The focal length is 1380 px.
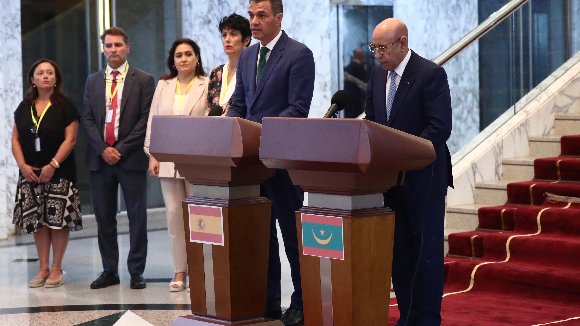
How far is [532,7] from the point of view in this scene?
35.9 feet

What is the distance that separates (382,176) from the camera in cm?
482

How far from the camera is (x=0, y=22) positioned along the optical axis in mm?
14109

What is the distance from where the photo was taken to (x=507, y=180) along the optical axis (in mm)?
10406

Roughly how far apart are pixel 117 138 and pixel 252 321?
431 cm

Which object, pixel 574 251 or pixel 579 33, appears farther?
pixel 579 33

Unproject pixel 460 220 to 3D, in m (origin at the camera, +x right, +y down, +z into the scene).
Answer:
(1.21, 0.41, 9.77)

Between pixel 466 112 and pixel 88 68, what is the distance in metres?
5.94

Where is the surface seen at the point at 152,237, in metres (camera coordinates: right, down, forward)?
(-1.41, 0.76, 14.09)

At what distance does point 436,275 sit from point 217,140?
133cm

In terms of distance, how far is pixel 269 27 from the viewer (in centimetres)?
648

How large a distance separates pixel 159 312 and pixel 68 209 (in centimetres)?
202

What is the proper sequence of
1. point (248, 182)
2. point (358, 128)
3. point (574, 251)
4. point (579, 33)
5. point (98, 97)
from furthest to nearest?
point (579, 33), point (98, 97), point (574, 251), point (248, 182), point (358, 128)

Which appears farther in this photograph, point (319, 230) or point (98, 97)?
point (98, 97)

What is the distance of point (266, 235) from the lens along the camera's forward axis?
5715mm

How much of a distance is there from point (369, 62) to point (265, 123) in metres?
12.6

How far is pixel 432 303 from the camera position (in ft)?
19.6

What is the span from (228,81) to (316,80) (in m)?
7.41

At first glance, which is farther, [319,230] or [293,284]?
[293,284]

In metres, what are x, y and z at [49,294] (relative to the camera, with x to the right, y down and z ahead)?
(-1.61, 0.88, 9.22)

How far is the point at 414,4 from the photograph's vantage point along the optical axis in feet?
53.7

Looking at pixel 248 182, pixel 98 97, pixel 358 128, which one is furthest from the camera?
pixel 98 97

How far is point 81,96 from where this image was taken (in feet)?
51.7
